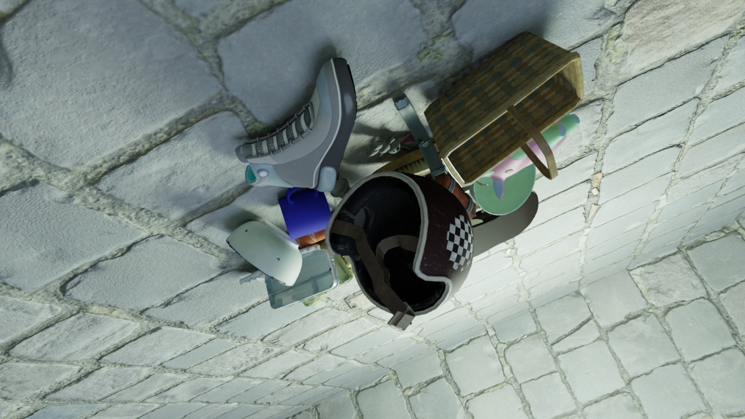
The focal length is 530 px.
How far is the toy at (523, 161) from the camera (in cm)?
100.9
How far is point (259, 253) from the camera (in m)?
0.98
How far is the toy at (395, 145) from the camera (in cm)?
94.5
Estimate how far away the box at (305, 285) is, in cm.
117.4
